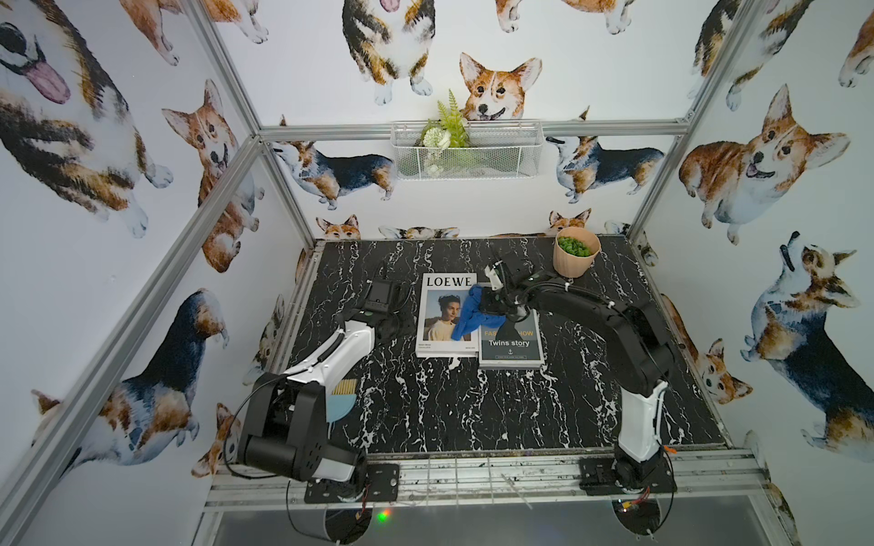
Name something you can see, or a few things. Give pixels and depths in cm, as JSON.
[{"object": "beige pot with green plant", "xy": [576, 249], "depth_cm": 105.3}]
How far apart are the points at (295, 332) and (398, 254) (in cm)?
41.3
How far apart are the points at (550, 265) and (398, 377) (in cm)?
61.3
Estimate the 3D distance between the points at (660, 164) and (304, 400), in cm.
115.0
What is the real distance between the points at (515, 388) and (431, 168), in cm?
62.1
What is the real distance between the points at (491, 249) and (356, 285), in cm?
48.2
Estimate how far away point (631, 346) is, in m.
0.522
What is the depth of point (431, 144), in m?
0.860
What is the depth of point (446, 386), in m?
0.894
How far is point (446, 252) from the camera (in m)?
1.206
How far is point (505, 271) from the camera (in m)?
0.774
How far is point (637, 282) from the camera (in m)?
1.116
